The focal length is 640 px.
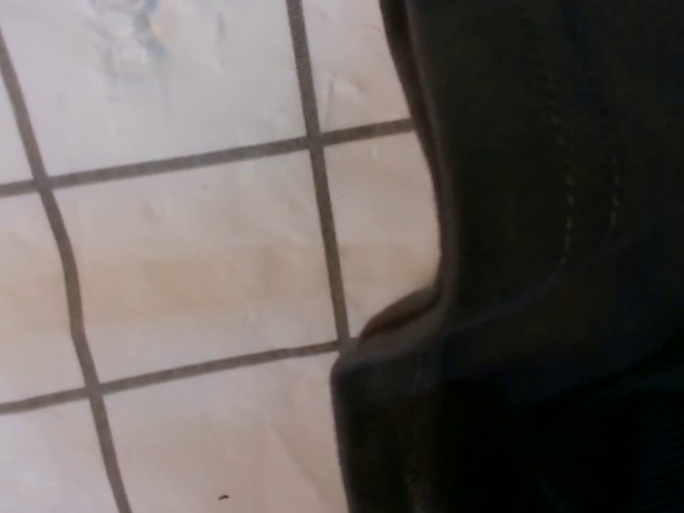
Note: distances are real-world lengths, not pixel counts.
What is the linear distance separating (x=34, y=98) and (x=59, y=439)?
6.5 cm

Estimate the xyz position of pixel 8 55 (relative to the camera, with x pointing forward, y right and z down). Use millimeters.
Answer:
(103, -53, -32)

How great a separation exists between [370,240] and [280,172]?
2.0 centimetres

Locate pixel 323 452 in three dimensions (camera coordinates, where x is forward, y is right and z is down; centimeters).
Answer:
(12.9, -0.4, 3.9)

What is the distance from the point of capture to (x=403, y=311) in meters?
0.117

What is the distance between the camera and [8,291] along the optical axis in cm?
11.5

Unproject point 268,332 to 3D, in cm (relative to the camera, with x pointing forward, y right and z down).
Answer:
(12.0, -1.4, 1.4)

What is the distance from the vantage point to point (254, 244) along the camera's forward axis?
0.375 ft

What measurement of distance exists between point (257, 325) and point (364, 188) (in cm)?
3.2

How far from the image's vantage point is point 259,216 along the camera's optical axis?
0.370 ft

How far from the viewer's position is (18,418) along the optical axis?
123 mm

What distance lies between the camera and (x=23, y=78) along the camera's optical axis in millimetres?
105

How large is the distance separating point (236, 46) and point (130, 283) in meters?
0.046

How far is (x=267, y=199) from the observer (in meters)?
0.112

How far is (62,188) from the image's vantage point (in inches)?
4.33

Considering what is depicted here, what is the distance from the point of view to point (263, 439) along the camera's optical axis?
5.00 inches

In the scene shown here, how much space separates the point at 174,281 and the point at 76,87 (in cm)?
3.6

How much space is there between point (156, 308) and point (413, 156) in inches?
2.12
